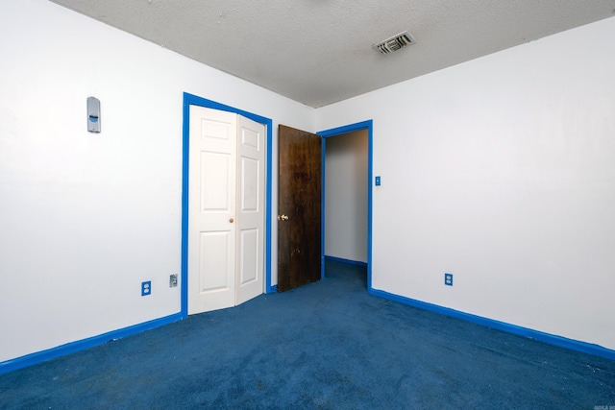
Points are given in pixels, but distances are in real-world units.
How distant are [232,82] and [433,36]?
2.14m

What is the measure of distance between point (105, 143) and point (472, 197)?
3.47 meters

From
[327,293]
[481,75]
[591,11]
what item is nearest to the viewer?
[591,11]

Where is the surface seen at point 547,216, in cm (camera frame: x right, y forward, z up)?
(211, 215, -10)

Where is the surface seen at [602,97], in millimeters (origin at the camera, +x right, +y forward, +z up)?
(2368, 1963, 865)

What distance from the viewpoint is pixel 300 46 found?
7.65 feet

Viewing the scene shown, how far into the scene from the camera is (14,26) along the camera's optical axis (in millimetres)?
1711

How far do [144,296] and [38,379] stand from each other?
0.76 m

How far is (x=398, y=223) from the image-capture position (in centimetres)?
302

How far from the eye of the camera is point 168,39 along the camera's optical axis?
226cm

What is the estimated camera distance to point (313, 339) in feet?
6.87

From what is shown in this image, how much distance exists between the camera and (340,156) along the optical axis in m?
4.94

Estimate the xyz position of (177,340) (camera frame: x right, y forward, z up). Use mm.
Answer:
(-1099, 2061, -1144)

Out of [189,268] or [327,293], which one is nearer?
[189,268]

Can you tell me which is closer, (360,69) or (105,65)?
(105,65)

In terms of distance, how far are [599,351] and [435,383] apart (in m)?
1.48

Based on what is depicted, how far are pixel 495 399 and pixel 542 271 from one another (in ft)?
4.33

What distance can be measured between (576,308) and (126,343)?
372cm

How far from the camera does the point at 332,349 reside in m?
1.96

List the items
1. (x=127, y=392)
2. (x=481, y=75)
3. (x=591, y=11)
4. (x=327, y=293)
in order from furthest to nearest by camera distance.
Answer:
(x=327, y=293) > (x=481, y=75) > (x=591, y=11) > (x=127, y=392)

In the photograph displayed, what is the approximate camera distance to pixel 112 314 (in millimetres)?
2070

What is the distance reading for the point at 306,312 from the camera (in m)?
2.61
